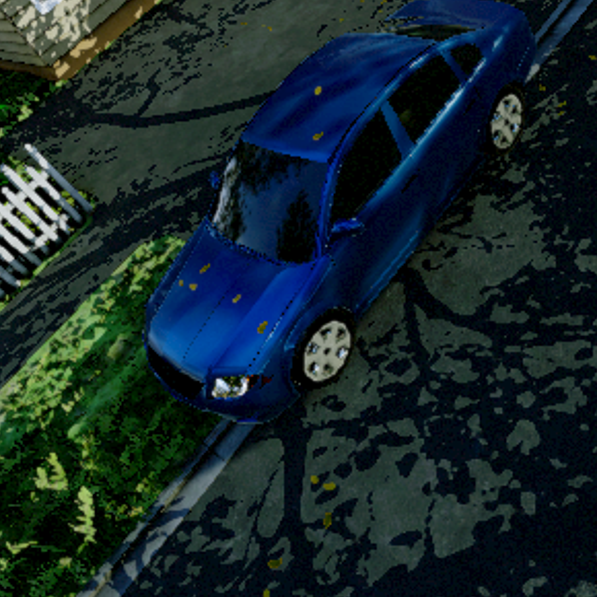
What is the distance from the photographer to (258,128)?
5630 mm

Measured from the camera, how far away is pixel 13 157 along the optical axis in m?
11.1

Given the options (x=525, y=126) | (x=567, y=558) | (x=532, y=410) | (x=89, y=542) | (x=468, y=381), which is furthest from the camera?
(x=525, y=126)

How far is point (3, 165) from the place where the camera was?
7.97 metres

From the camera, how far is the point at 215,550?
5.03 meters

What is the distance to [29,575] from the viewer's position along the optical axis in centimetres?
557

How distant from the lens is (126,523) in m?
5.42

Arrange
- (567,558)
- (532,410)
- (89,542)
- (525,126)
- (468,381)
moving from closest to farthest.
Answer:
(567,558) → (532,410) → (468,381) → (89,542) → (525,126)

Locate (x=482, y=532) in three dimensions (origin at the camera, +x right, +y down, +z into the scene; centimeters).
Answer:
(117, 145, 416)

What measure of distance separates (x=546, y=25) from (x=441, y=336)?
13.5ft

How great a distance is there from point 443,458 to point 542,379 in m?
0.88

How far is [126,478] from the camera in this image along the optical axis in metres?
5.86

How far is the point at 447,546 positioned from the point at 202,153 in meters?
5.94

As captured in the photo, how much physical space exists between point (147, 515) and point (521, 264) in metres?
3.60

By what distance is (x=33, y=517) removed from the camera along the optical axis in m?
6.06

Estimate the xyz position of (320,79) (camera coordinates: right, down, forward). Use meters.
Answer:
(0.20, -1.90, 5.55)

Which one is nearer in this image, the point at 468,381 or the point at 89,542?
the point at 468,381

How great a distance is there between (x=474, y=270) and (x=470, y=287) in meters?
0.17

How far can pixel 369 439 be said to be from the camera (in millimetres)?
4950

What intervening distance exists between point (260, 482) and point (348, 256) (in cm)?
186

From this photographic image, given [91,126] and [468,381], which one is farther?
[91,126]

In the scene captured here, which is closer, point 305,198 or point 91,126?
point 305,198

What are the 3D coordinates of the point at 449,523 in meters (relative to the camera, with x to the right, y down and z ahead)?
(0.99, 1.44, 4.29)
